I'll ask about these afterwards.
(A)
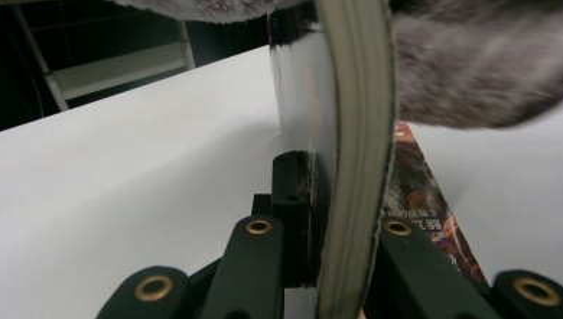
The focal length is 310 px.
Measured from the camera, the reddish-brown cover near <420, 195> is 211 mm away.
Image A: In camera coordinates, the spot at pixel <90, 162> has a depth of 280 mm.
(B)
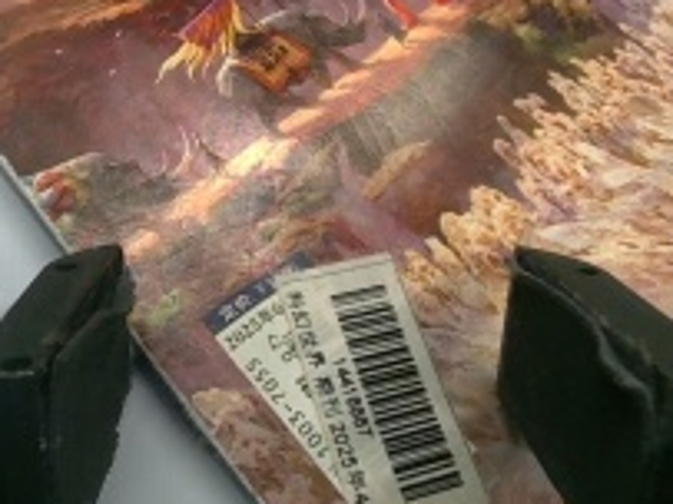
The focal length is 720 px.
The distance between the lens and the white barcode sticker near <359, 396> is 111 mm.
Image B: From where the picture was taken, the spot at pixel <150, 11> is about 136 mm away.
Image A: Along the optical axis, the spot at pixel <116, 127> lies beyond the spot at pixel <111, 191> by 94 mm.
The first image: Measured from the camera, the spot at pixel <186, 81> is 447 mm away.
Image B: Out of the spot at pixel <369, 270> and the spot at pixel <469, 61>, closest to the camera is the spot at pixel <369, 270>.
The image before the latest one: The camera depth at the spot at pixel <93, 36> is 1518 mm.
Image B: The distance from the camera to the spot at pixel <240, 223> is 121 mm.
